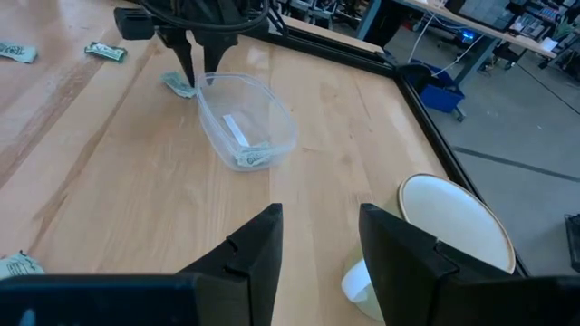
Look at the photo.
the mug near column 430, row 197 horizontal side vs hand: right
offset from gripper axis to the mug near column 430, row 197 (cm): 9.9 to the right, then 5.0 down
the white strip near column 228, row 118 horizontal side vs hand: left
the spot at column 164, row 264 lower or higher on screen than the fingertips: lower
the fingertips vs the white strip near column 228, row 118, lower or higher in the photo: lower
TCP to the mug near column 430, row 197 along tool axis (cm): 11.1
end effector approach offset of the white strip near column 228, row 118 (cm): 29.9
